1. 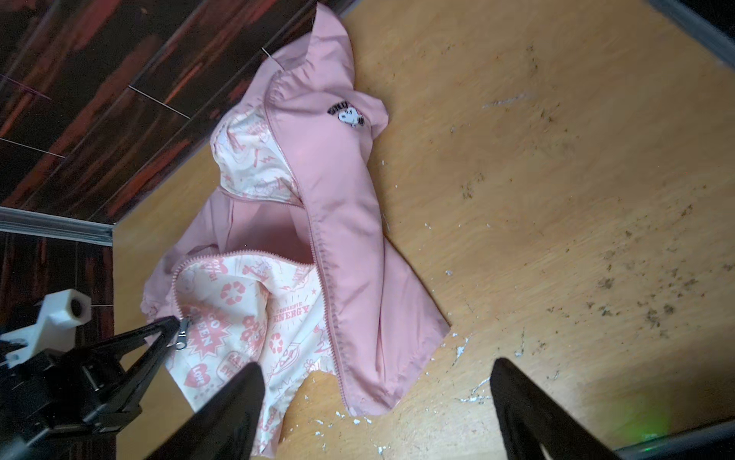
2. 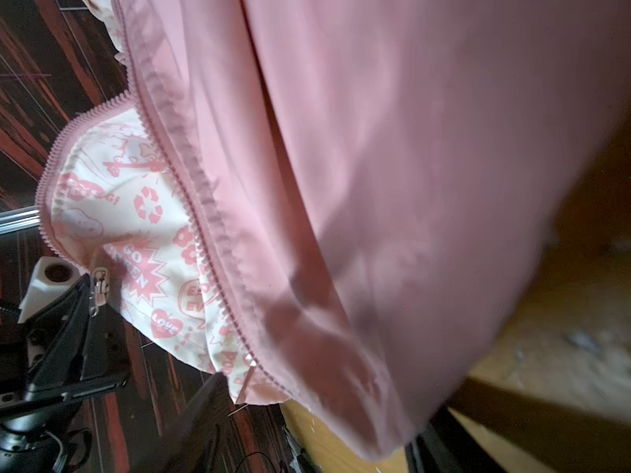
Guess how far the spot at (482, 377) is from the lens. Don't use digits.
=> Six centimetres
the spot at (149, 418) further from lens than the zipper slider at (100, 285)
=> Yep
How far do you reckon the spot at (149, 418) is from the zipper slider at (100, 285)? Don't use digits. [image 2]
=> Fifty-eight centimetres
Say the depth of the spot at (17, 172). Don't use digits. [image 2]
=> Sixty-one centimetres
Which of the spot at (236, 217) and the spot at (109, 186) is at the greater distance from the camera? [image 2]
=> The spot at (109, 186)
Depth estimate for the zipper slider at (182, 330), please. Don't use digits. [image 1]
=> Twenty-eight centimetres
